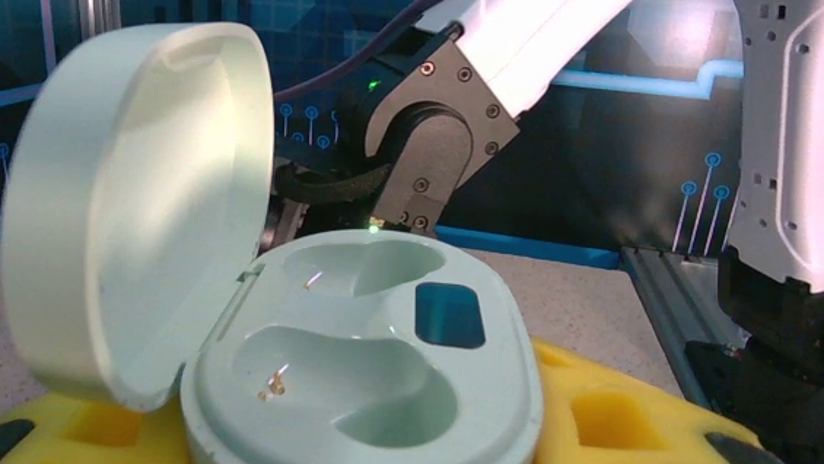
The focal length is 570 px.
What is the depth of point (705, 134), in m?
0.662
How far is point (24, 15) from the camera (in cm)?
68.5
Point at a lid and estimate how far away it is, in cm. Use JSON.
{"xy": [139, 190], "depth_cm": 6.7}
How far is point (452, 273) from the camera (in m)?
0.081
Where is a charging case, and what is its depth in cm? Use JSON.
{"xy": [349, 368], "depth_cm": 6.3}
